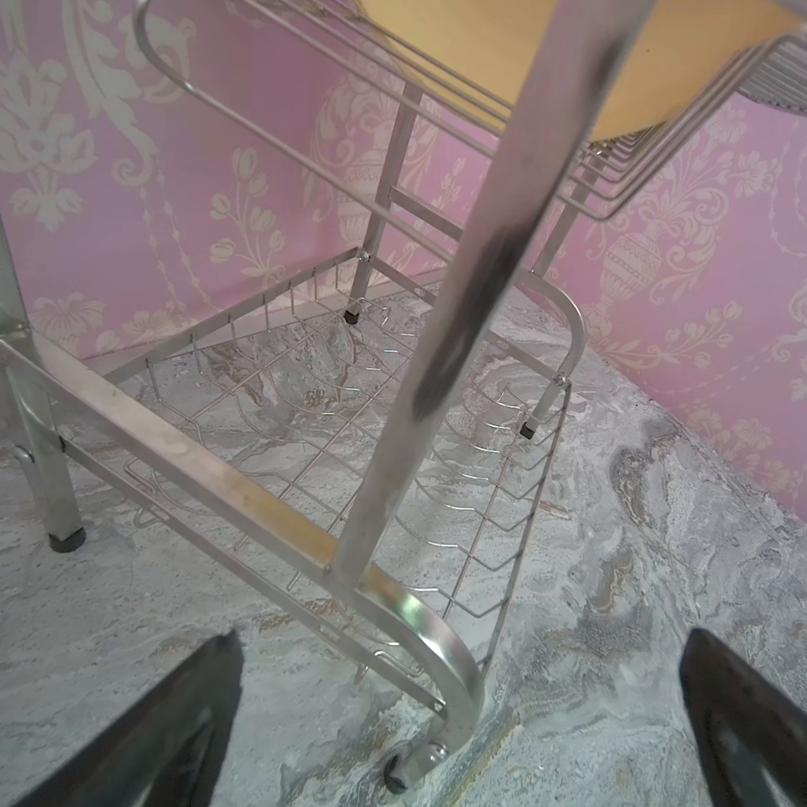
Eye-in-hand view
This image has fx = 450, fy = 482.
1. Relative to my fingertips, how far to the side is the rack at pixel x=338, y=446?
left: 0.101 m
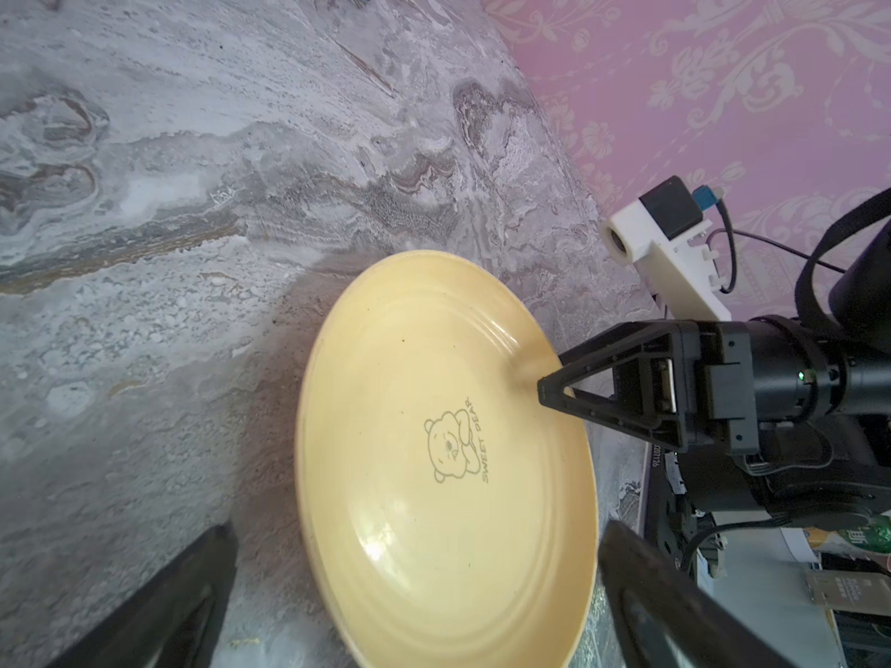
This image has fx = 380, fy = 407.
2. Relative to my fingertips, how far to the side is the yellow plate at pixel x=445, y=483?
right: 0.016 m
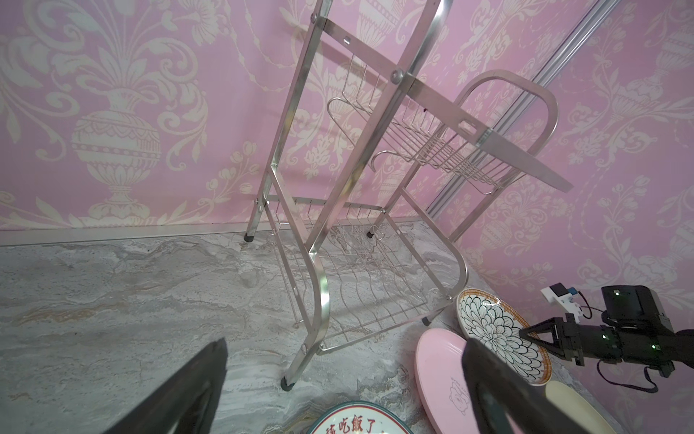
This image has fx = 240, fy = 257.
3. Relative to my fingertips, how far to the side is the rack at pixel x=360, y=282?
right: 0.037 m
